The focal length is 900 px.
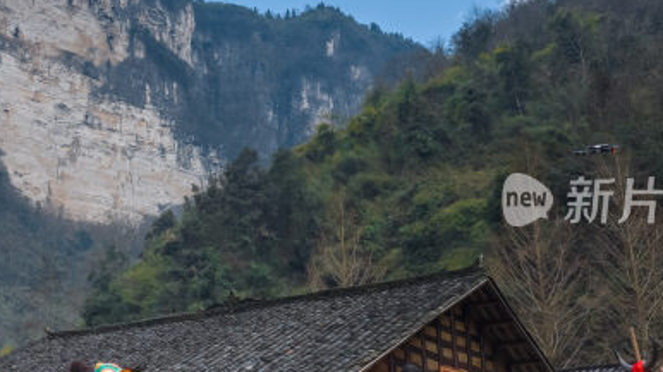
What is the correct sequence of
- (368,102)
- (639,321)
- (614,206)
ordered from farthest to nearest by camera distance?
(368,102) → (614,206) → (639,321)

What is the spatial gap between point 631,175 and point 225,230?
17683 mm

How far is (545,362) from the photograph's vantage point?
1774 cm

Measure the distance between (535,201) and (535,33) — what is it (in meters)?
25.0

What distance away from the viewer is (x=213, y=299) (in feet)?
122

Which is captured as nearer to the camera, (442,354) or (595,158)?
(442,354)

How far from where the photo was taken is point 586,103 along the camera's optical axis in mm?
40679

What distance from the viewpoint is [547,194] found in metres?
33.1

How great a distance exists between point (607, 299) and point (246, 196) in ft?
62.4

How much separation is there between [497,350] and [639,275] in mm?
10299

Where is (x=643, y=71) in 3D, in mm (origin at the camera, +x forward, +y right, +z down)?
(41727, 13292, -4966)

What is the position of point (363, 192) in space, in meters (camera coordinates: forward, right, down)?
(44.02, 1.44, 0.33)

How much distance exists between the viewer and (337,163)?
47.5 metres

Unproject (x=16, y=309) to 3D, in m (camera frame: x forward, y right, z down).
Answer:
(74.17, -26.79, 10.57)

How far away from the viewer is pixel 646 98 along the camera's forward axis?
38404mm

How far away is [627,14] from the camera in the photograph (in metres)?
53.2

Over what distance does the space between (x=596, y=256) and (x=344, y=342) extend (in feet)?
56.6

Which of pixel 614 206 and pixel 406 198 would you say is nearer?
pixel 614 206

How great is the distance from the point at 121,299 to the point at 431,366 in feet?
85.9

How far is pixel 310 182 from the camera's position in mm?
45036

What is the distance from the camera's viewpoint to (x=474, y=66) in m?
51.7

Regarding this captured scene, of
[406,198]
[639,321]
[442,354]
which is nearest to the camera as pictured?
[442,354]
